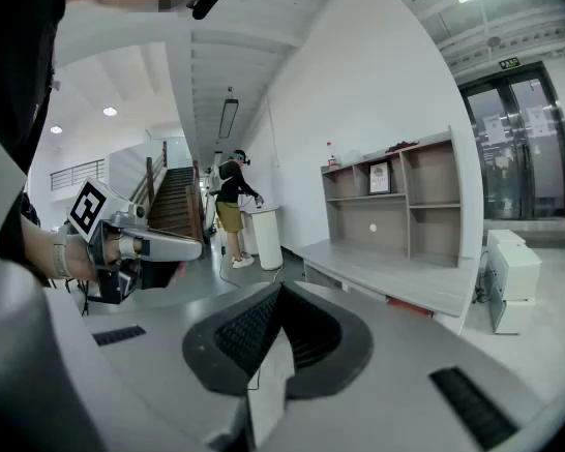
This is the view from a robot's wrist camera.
What's the range from the camera to pixel (x=332, y=172) (centimeters)?
119.9
Pixel (x=395, y=136) or pixel (x=257, y=175): which one is farther away from the camera?
pixel (x=257, y=175)
How far do you reckon pixel (x=174, y=157) is from pixel (x=257, y=175) (centimeters)?
512.5
please estimate depth for pixel (x=304, y=68)
In centimeters, please.
116.5
